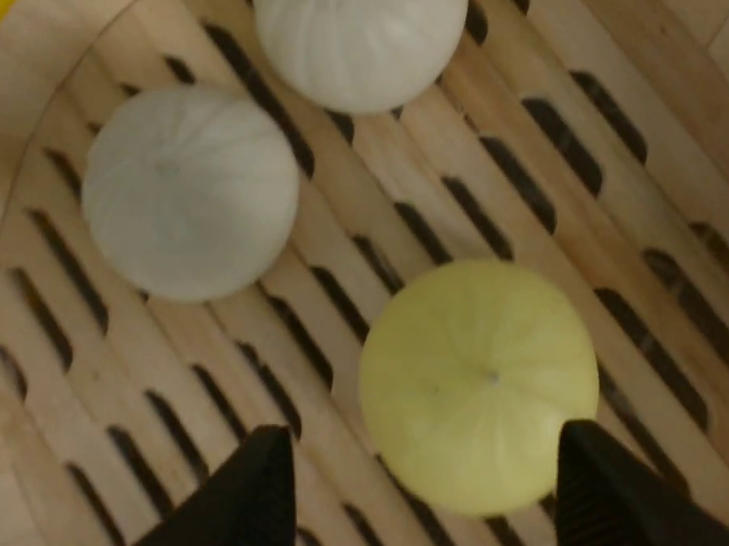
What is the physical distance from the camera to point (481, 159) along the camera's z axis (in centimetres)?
19.6

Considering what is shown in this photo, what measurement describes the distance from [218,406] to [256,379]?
1.3 centimetres

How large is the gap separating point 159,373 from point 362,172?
78 millimetres

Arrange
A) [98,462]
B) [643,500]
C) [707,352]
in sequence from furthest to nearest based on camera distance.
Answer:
[98,462] → [707,352] → [643,500]

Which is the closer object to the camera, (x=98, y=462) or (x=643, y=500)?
(x=643, y=500)

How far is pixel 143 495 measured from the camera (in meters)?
0.202

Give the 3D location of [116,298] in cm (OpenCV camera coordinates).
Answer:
(-6.9, 0.7, 20.8)

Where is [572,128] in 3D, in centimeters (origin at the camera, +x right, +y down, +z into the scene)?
(5.5, -3.8, 19.4)

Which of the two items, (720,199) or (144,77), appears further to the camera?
(144,77)

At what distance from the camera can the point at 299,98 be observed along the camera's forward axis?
0.674 feet

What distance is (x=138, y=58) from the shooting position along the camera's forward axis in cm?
20.9

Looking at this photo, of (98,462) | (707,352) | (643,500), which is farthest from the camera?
(98,462)

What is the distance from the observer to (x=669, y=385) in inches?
7.22

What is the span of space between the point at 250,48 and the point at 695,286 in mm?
135

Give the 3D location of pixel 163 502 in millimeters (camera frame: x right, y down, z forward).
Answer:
(-54, 62, 201)

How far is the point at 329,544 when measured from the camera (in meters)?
0.193

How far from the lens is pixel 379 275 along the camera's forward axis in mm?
197

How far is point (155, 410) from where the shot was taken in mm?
205

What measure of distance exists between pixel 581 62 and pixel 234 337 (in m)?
0.118

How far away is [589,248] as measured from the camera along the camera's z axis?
0.624ft

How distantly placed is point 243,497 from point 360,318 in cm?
10.9

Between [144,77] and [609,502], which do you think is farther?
[144,77]

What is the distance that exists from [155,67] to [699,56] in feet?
0.475
